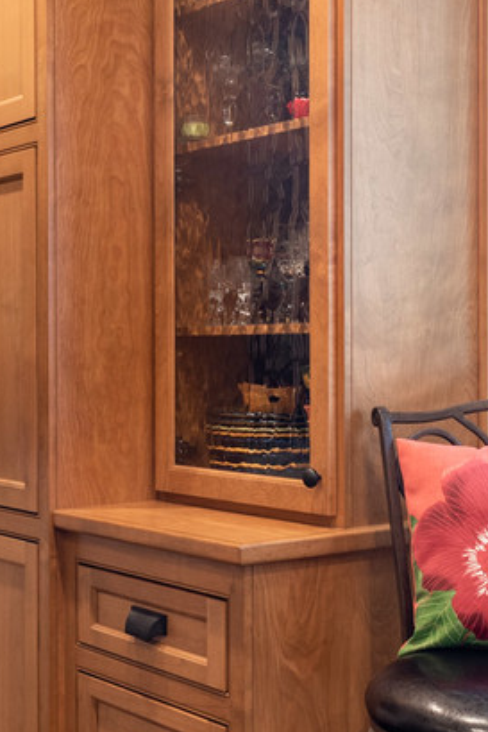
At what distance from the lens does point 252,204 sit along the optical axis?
2248 mm

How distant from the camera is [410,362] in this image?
2140mm

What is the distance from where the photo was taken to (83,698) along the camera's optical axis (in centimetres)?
231

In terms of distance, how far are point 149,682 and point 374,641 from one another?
0.39 metres

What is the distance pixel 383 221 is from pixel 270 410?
385mm

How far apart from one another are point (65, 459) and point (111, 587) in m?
0.27

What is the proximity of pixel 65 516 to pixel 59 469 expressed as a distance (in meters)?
0.09

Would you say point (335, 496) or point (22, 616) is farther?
point (22, 616)

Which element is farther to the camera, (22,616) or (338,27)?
(22,616)

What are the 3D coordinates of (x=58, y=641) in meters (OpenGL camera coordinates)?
(-0.35, -0.52, -2.34)

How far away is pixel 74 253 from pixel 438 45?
771mm

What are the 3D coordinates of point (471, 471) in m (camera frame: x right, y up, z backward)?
(0.34, -0.16, -1.85)

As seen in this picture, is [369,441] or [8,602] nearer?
[369,441]

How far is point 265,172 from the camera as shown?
2.22 metres

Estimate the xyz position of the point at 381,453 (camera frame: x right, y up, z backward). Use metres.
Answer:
(0.23, -0.15, -2.07)

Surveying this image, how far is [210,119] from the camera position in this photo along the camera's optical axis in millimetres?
2345

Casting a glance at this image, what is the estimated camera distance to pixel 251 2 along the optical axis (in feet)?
7.39

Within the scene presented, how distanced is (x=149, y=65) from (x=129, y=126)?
135 millimetres

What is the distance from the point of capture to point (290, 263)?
85.0 inches

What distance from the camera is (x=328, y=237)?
2040mm

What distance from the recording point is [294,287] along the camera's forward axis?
2.15 metres
